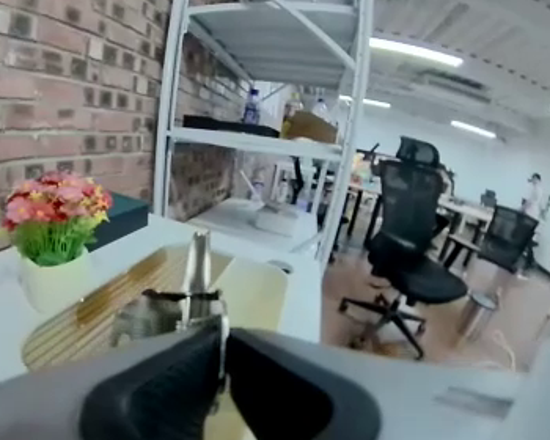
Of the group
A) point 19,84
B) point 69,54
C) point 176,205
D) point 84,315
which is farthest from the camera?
point 176,205

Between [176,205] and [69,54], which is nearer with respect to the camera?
[69,54]

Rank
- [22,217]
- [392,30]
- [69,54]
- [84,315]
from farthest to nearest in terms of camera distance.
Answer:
[392,30]
[69,54]
[22,217]
[84,315]

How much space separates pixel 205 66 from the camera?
87.1cm

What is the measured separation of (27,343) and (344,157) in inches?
26.33

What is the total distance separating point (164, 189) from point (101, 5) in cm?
56.5

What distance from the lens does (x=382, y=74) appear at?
3742 millimetres

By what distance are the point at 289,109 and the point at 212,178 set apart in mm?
569

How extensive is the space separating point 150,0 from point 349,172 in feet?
2.47

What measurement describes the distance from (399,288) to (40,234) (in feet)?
4.56

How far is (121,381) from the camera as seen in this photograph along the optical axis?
0.06 metres

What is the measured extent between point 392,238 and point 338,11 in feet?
3.28

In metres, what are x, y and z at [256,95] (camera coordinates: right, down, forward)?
(-0.054, -0.505, 0.898)

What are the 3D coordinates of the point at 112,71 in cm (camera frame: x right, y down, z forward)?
(-38.7, -38.4, 43.9)

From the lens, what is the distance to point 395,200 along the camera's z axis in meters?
1.36

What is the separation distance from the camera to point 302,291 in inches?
17.73

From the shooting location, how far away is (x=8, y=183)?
260 mm

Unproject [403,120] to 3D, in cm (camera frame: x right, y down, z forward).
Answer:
(255.7, -187.6, 439.1)

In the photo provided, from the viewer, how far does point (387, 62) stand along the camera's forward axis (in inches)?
128.81

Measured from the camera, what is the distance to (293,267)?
1.741ft

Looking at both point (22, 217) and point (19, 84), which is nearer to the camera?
point (22, 217)

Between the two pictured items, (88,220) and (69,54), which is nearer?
(88,220)

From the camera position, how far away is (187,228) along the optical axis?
585 millimetres
